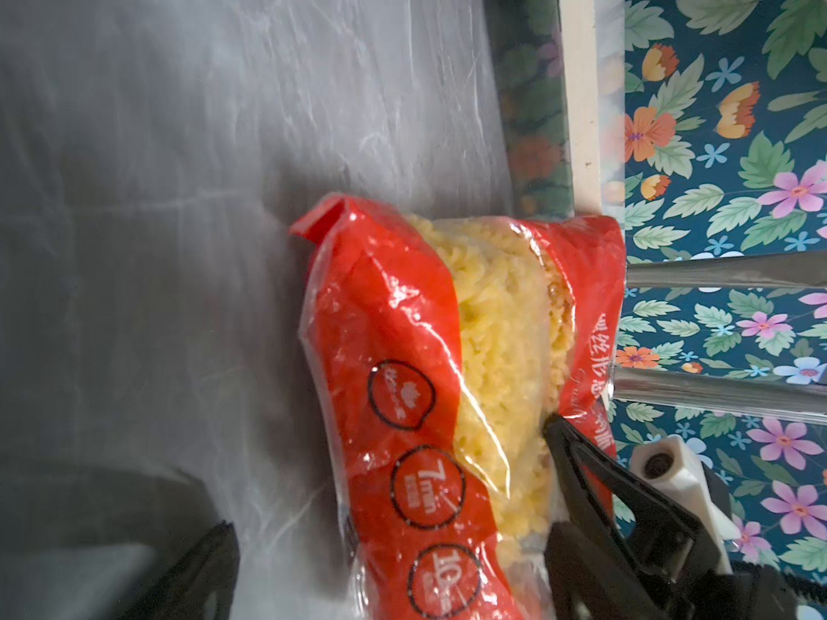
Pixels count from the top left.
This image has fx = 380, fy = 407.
Operator: Lining up with the red short-pasta bag @ (x=458, y=329) — what's the left/right and up/down move for the gripper?
Robot: You'd go 0.021 m right and 0.035 m up.
Operator: Tell me the distance between the camera and the red short-pasta bag @ (x=458, y=329).
Robot: I'd say 0.119 m.
